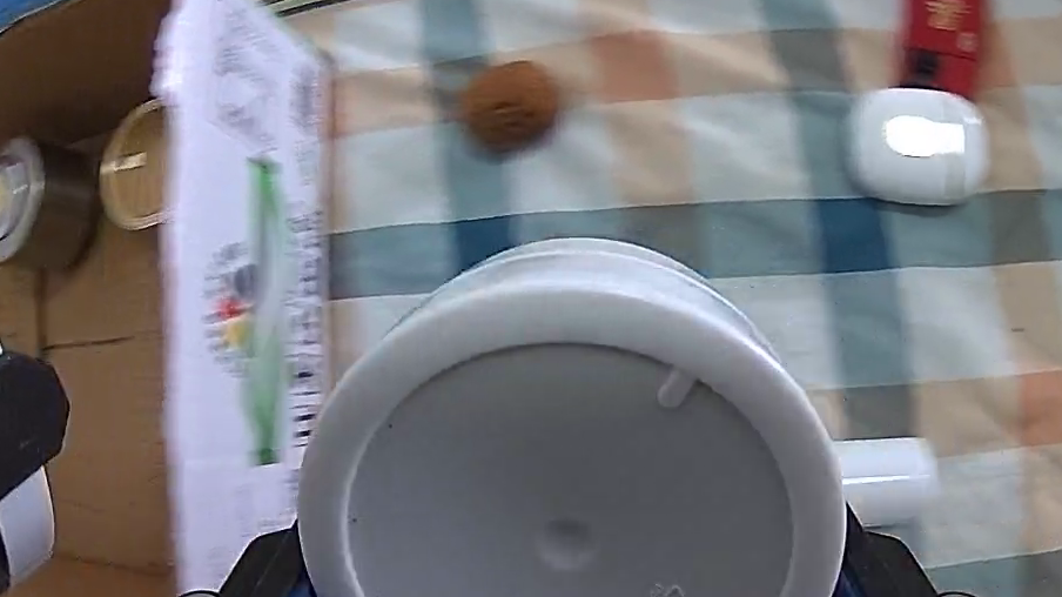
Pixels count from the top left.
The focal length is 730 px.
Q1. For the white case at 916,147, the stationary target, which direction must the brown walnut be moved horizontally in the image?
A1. right

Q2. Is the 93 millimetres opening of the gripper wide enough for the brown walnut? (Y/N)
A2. Y

